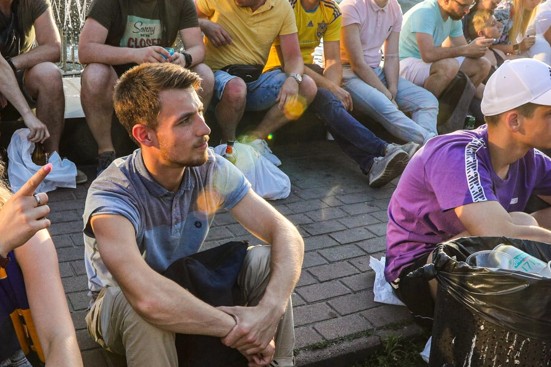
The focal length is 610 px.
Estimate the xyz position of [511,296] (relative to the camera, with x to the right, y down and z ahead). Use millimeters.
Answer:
(731, 369, 2048)

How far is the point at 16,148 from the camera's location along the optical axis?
4456mm

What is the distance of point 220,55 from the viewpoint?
215 inches

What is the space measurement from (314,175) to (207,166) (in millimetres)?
2946

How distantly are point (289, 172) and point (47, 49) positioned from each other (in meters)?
2.33

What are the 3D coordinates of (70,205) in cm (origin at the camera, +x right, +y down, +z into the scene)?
(-155, 16, 436)

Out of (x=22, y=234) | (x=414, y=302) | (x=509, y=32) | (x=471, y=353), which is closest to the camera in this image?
(x=22, y=234)

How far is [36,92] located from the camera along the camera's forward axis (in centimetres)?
449

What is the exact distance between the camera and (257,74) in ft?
18.1

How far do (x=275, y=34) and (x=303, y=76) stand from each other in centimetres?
44

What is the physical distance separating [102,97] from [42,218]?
296 centimetres

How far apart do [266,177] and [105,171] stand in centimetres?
253

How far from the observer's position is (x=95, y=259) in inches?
108

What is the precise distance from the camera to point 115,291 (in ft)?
7.88

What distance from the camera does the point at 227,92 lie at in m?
5.10

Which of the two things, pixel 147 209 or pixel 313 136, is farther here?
pixel 313 136

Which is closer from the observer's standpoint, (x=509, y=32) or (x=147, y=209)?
(x=147, y=209)

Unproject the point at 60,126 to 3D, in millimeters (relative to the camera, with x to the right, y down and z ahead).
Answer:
(-1708, -441, 4607)

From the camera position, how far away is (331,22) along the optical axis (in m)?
5.85

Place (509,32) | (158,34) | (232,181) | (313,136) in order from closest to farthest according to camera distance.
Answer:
(232,181) < (158,34) < (313,136) < (509,32)

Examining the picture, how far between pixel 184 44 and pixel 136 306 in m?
3.21

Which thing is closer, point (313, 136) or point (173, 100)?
point (173, 100)

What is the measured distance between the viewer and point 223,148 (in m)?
4.80
